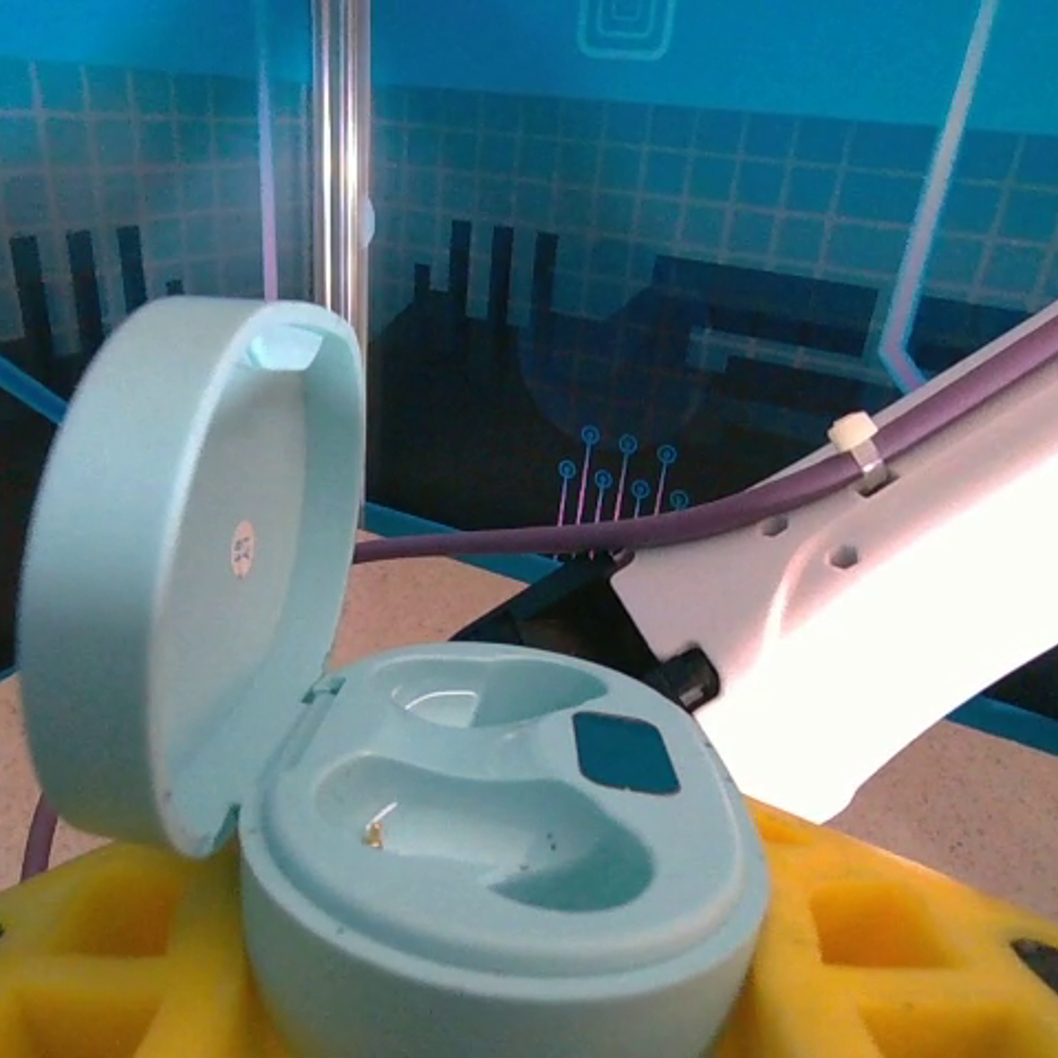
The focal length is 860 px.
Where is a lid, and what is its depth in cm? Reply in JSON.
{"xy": [144, 574], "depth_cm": 4.9}
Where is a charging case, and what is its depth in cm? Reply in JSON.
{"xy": [501, 854], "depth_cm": 6.2}
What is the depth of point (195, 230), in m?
0.69
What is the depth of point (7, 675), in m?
0.63
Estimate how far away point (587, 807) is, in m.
0.06
